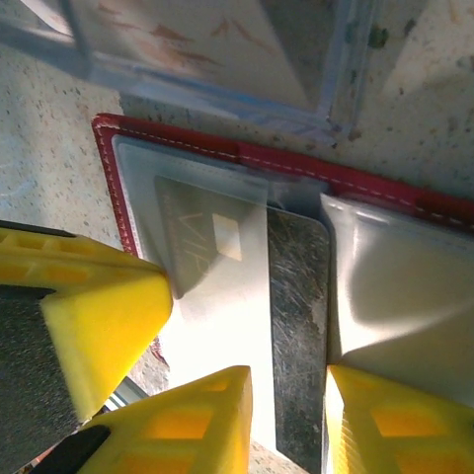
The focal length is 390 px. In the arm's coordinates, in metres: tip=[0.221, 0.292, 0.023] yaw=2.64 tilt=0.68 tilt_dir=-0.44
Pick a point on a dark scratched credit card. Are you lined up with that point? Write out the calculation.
Dark scratched credit card: pixel (296, 296)
Spot straight below the gripper: (301, 372)
Gap right in the image ≈ -0.001 m
Gap up in the image ≈ 0.023 m
Image right, in the arm's axes = (cos(yaw), sin(yaw)) = (cos(2.64), sin(2.64)) = (-0.877, 0.481)
Image up, in the arm's axes = (-sin(yaw), cos(yaw)) = (-0.481, -0.877)
Move = gap right × image right + gap up × image up = -0.001 × (-0.877, 0.481) + 0.023 × (-0.481, -0.877) = (-0.010, -0.021) m
Target = tip + move = (0.221, 0.292) + (-0.010, -0.021) = (0.211, 0.271) m
Distance to move = √((-0.010)² + (-0.021)²) = 0.023 m
Lined up (within 0.02 m)? 0.023 ≥ 0.02, so no
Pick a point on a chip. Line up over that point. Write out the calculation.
Chip: pixel (227, 238)
Spot straight below the gripper: (301, 372)
Gap right in the image ≈ -0.021 m
Gap up in the image ≈ 0.032 m
Image right, in the arm's axes = (cos(yaw), sin(yaw)) = (cos(2.64), sin(2.64)) = (-0.877, 0.481)
Image up, in the arm's axes = (-sin(yaw), cos(yaw)) = (-0.481, -0.877)
Move = gap right × image right + gap up × image up = -0.021 × (-0.877, 0.481) + 0.032 × (-0.481, -0.877) = (0.003, -0.038) m
Target = tip + move = (0.221, 0.292) + (0.003, -0.038) = (0.224, 0.254) m
Distance to move = √(0.003² + (-0.038)²) = 0.038 m
Lined up before the move (within 0.02 m)? 0.038 ≥ 0.02, so no
